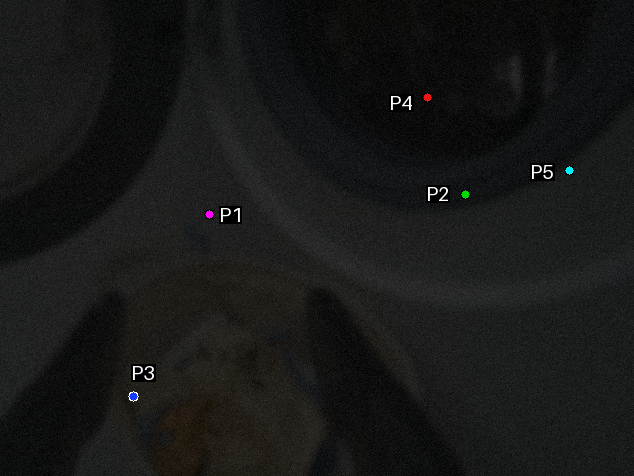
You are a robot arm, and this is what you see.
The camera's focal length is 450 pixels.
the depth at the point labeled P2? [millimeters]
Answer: Around 362 mm.
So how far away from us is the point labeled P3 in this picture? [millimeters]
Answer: Around 349 mm.
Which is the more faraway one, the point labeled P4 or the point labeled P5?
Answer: The point labeled P4.
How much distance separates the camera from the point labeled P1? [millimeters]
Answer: Around 611 mm.
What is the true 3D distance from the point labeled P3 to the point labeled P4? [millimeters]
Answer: Around 575 mm.
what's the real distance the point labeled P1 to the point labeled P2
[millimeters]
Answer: Around 354 mm.
